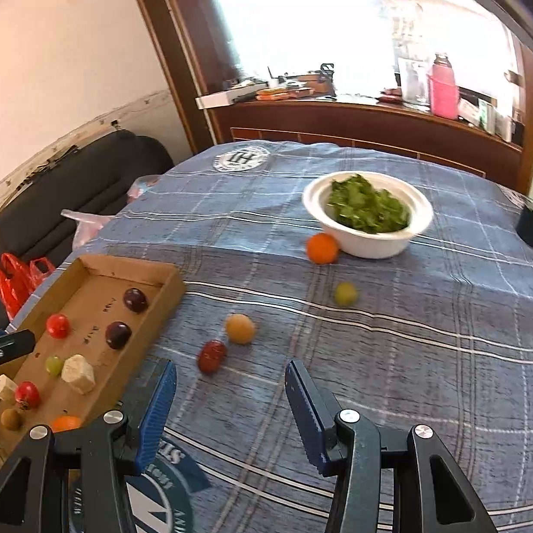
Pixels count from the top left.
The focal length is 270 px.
Question: Packing a shelf left to right in the order shown in the photo, does the orange fruit at x=321, y=248 go in before or after the green grape at x=52, y=365?
Answer: after

Question: To shift a digital zoom from framing the orange fruit at x=321, y=248 to framing the green grape at x=52, y=365, which horizontal direction must the view pan in the image, right or left?
Answer: left

Question: Of the two upright gridlines in a rule-of-thirds overlay, which one, left or right, is closer to the cloth at x=453, y=338?
Answer: right

Question: The cloth at x=453, y=338 would fall on which page of a book spread, right or left, if the image is printed as-is?
Answer: right

